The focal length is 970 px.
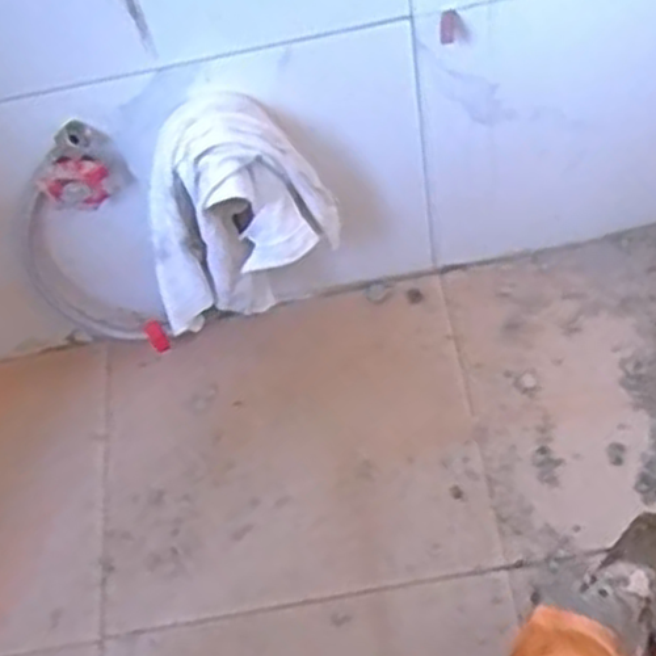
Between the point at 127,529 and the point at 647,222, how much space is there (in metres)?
0.518

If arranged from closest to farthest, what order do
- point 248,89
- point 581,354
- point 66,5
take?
point 66,5 < point 248,89 < point 581,354

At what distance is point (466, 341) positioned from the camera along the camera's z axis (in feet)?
2.766

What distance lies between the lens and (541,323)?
33.02 inches

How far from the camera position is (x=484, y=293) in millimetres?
868

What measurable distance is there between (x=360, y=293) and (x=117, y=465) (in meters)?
0.257

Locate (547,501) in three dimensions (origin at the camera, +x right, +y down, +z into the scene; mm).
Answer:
(170, 134, 748)

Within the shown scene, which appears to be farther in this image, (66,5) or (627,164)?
(627,164)

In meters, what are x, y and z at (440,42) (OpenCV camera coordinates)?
(0.078, -0.197, 0.656)

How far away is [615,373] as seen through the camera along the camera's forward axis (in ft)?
2.622

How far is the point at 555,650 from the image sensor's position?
0.562 m

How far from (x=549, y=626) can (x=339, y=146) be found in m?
0.373

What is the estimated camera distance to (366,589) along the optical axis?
28.54 inches

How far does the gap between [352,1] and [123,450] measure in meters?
0.416

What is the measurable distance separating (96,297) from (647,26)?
0.496 m

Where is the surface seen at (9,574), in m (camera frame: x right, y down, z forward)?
(-0.247, 0.190, 0.780)

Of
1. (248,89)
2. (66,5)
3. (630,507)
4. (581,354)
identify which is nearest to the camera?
(66,5)

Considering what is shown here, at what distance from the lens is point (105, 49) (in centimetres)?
63.0

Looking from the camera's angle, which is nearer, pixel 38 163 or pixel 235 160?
pixel 235 160

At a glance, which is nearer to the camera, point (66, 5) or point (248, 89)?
point (66, 5)

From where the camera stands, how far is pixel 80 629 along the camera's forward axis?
0.752 metres

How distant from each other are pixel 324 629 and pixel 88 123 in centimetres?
39.8

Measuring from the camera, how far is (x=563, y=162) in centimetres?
77.7
